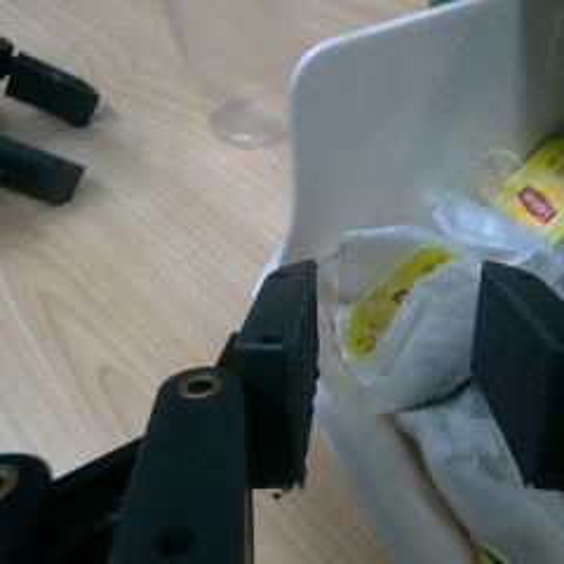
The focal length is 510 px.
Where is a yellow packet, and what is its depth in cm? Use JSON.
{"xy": [374, 311], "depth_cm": 14.5}
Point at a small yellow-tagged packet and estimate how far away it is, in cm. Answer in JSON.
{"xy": [560, 186], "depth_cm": 15.0}
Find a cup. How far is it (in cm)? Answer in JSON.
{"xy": [231, 31], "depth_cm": 21.1}
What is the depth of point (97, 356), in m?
0.196
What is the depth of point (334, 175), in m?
0.127
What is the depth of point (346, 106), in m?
0.115
